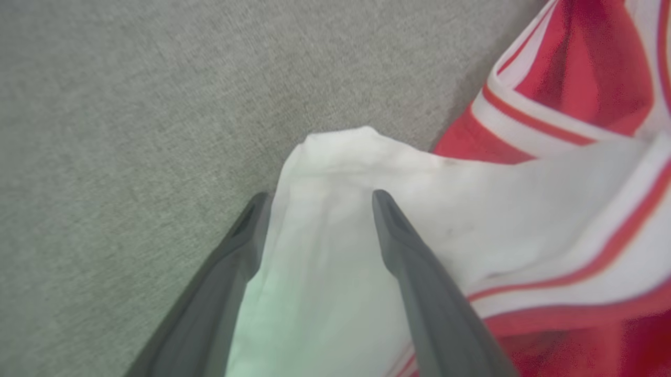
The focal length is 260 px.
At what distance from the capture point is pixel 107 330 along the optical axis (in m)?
0.097

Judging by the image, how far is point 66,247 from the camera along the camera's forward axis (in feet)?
0.322

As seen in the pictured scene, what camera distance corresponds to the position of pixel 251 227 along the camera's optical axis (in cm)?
8.4

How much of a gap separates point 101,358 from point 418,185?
149mm

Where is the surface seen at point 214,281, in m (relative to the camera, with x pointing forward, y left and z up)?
(0.067, 0.031, -0.027)

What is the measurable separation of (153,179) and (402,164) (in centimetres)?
10.5

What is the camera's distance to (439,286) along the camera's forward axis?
0.211ft

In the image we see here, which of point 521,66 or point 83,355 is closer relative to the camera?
point 83,355

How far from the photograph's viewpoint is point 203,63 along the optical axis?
0.363 ft

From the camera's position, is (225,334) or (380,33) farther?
(380,33)

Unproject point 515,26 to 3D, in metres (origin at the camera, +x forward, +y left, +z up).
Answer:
(0.129, -0.095, 0.080)

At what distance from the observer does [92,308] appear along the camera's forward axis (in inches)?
3.83

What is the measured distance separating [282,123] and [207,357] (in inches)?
3.36

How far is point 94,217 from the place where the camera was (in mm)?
100

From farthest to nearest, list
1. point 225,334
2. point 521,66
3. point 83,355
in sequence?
point 521,66 > point 83,355 > point 225,334

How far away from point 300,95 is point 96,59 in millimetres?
90

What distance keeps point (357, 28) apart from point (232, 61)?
0.060 meters

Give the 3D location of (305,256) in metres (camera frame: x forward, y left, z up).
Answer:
(0.108, 0.012, -0.033)

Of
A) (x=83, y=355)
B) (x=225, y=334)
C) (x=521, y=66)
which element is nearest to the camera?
(x=225, y=334)

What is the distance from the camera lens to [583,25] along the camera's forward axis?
12.3 centimetres

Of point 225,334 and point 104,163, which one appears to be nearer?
point 225,334

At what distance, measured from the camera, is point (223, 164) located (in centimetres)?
10.7

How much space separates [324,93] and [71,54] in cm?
11.3
